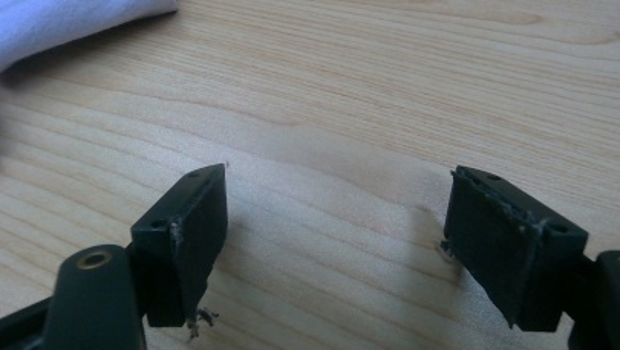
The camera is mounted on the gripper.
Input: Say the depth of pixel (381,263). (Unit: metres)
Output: 0.100 metres
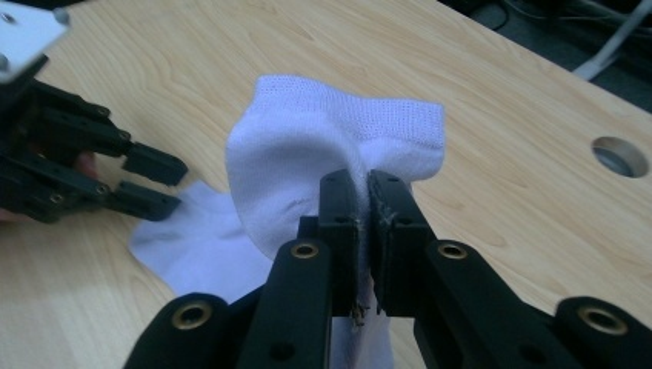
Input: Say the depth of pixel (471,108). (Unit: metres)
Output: 0.342 metres
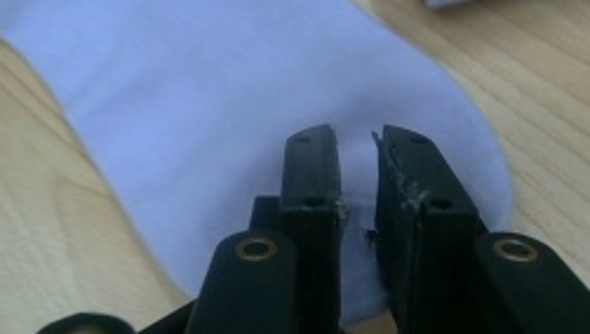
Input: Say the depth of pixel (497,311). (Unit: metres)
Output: 0.061 metres
